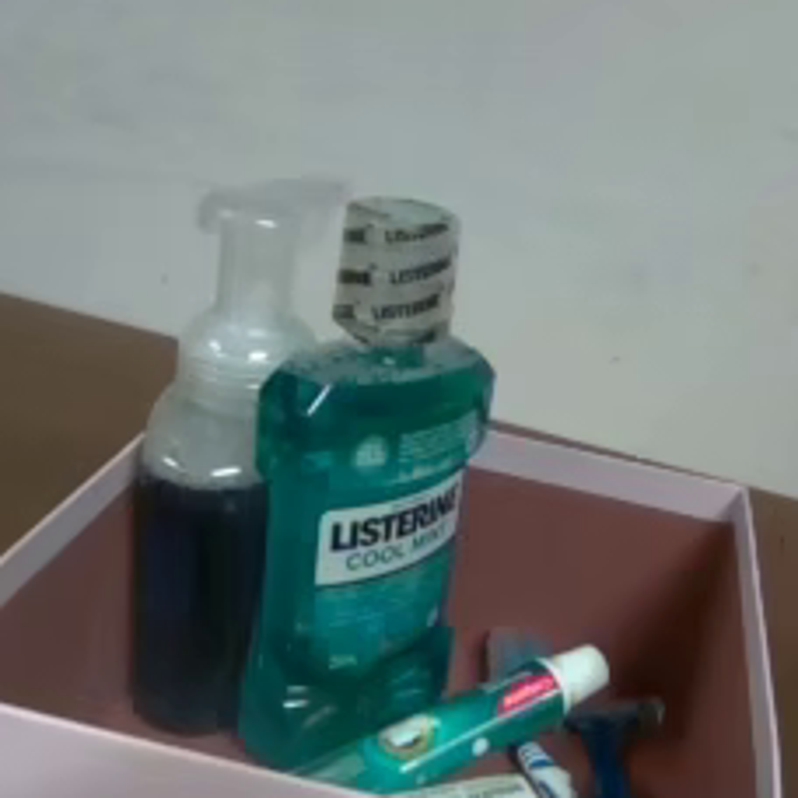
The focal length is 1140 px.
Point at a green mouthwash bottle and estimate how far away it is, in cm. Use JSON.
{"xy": [372, 404], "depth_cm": 30.6}
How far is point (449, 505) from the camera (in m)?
0.348
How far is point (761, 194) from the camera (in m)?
0.562
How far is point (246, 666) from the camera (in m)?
0.354
